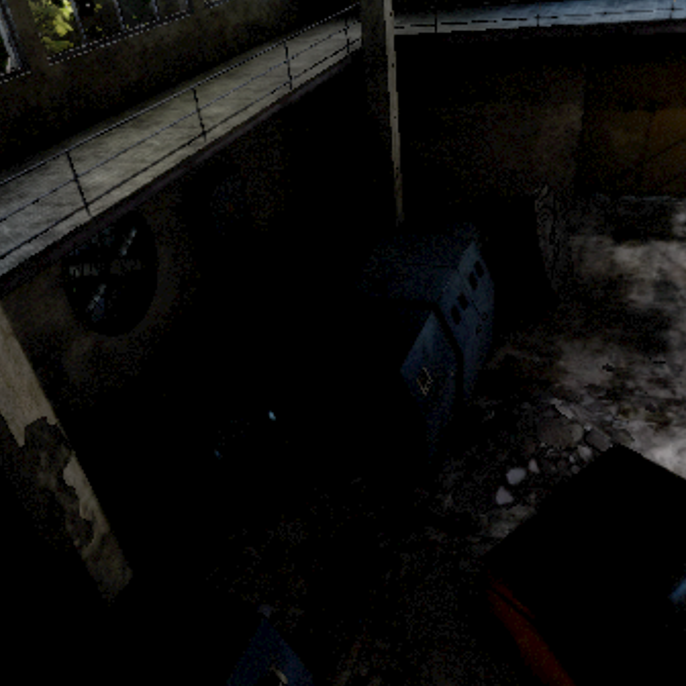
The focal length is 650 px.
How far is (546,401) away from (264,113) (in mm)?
5848

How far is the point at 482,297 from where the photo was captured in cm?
1036

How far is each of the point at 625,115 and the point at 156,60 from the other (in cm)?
1005

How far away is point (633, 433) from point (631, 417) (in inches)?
14.2

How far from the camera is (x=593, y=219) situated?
15.0 metres

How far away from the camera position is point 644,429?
914 cm

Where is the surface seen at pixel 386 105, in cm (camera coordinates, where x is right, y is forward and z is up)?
(84, 1316, 445)

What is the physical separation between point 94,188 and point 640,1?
11.1 meters

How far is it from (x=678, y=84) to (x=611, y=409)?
28.0 ft

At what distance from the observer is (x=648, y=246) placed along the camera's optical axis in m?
13.7

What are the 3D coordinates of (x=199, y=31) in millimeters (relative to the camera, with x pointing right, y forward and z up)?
(-2576, 12311, 5446)

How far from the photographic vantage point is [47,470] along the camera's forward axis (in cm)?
600

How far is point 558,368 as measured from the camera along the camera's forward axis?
34.6 ft

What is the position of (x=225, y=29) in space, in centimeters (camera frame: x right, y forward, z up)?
(-223, 1306, 581)

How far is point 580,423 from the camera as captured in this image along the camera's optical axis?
888cm

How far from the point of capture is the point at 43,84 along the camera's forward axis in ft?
30.3

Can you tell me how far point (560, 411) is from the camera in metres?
8.94
